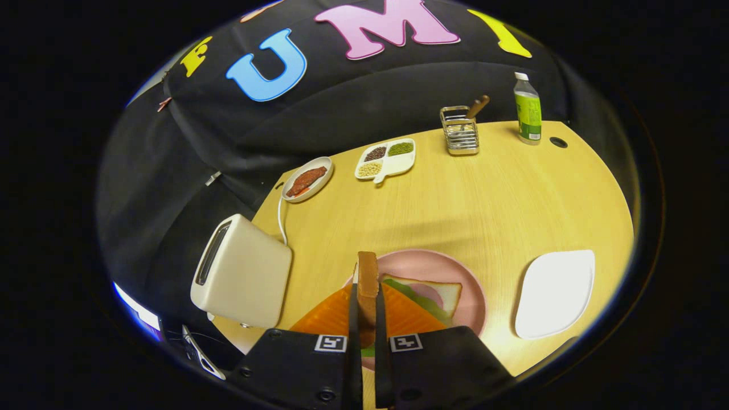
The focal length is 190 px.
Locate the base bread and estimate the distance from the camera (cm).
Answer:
(447, 292), 18.3 cm

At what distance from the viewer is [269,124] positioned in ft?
1.952

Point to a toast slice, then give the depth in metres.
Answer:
(368, 279), 0.127 metres

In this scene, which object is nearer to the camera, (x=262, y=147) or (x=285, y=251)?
(x=285, y=251)

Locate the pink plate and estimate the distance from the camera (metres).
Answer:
(470, 285), 0.185 metres

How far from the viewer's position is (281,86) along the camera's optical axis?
44.4cm

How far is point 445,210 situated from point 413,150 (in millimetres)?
223

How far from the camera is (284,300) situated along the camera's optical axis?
0.299 m

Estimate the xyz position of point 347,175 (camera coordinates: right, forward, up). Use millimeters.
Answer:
(-65, 519, 120)

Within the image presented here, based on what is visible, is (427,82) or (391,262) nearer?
(391,262)

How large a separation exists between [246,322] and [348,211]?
0.332 meters

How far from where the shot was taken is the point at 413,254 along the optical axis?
9.39 inches

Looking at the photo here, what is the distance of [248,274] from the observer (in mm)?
251

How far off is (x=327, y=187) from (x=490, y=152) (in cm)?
44.2

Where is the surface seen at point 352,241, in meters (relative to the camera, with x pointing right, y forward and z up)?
(-0.032, 0.337, -0.061)

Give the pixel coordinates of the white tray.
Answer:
(555, 292)

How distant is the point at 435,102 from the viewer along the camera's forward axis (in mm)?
455

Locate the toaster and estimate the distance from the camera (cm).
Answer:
[241, 273], 23.8 cm

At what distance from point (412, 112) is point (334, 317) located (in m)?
0.619

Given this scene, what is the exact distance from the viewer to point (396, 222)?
32.5 centimetres

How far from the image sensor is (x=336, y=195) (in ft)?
1.533

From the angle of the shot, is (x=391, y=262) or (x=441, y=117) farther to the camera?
(x=441, y=117)

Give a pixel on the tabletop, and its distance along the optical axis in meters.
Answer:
(484, 199), 0.276 meters
